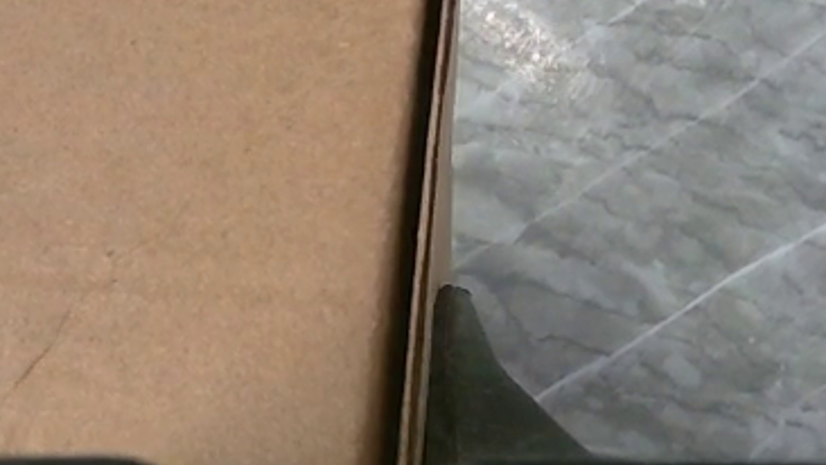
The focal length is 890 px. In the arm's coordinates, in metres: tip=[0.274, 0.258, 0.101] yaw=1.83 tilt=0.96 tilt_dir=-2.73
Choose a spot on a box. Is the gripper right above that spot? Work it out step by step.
Box: at (80, 147)
Going straight down, the gripper lands at: (418, 308)
Offset right in the picture ≈ -0.010 m
Offset up in the picture ≈ 0.018 m
Picture right, in the arm's axes = (cos(yaw), sin(yaw)) = (cos(1.83), sin(1.83)) = (-0.256, 0.967)
Picture up, in the arm's axes = (-sin(yaw), cos(yaw)) = (-0.967, -0.256)
Move = offset right · picture right + offset up · picture up = -0.010 · (-0.256, 0.967) + 0.018 · (-0.967, -0.256) = (-0.015, -0.014) m
New position = tip + move = (0.274, 0.258) + (-0.015, -0.014) = (0.259, 0.244) m
Distance to move = √((-0.015)² + (-0.014)²) = 0.021 m
Lined up (within 0.02 m)? 0.021 ≥ 0.02, so no
